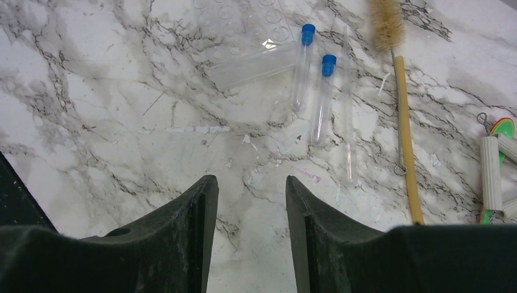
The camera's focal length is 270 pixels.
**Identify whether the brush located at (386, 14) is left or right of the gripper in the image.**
right

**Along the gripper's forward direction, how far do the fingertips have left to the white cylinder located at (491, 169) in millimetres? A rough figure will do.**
approximately 31 millimeters

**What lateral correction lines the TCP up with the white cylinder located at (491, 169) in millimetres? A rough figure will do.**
177 millimeters right

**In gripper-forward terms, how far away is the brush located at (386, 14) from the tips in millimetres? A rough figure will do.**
approximately 162 millimeters

